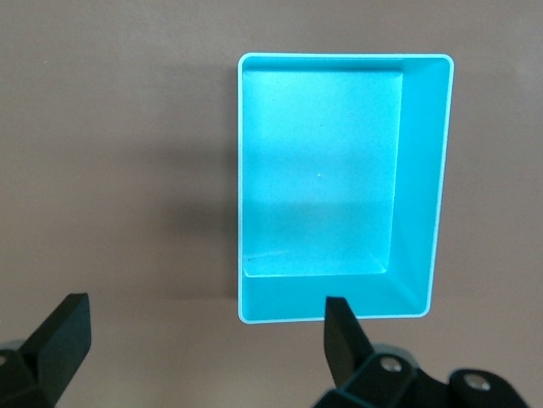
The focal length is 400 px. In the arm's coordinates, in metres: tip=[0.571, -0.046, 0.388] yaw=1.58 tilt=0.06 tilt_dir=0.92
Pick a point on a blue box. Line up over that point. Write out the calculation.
Blue box: pixel (343, 133)
Where the gripper would land: (212, 161)
Gap right in the image ≈ 0.181 m
Gap up in the image ≈ 0.036 m
Image right, in the arm's axes = (cos(yaw), sin(yaw)) = (cos(1.58), sin(1.58)) = (-0.009, 1.000)
Image up, in the arm's axes = (-sin(yaw), cos(yaw)) = (-1.000, -0.009)
Move = gap right × image right + gap up × image up = 0.181 × (-0.009, 1.000) + 0.036 × (-1.000, -0.009) = (-0.038, 0.181) m
New position = tip + move = (0.571, -0.046) + (-0.038, 0.181) = (0.533, 0.135) m
Distance to move = √((-0.038)² + 0.181²) = 0.185 m
Already lined up (within 0.02 m)? 0.185 ≥ 0.02, so no
